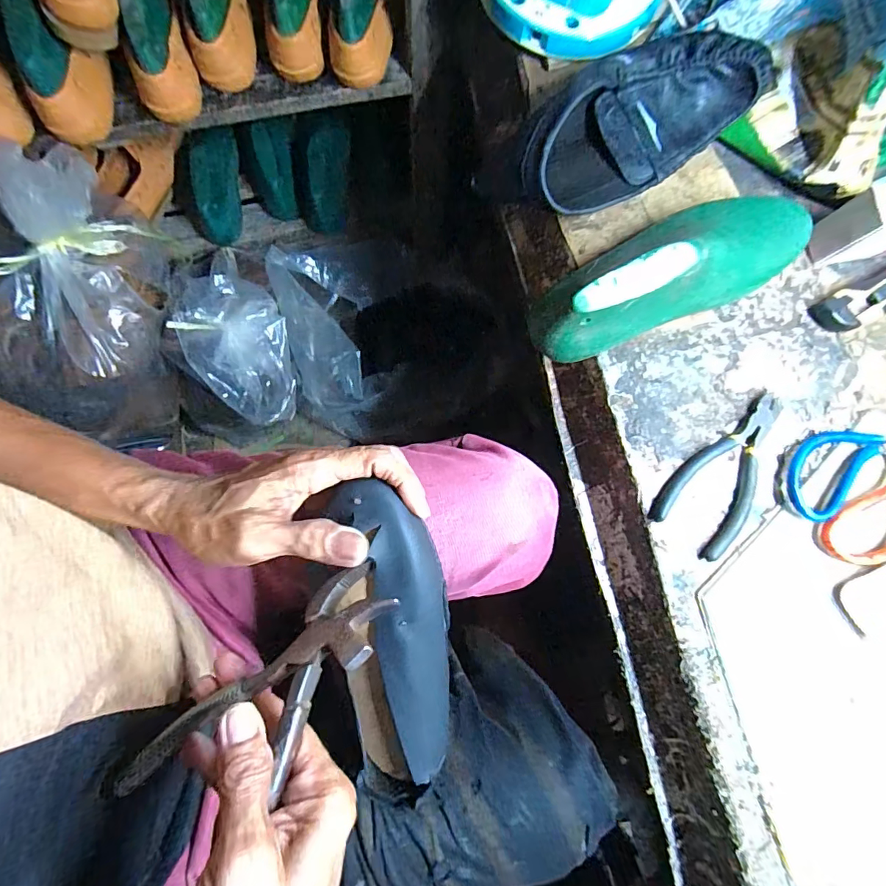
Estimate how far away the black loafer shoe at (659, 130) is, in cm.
41.0
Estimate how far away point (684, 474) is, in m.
0.378
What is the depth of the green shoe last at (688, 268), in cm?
36.7
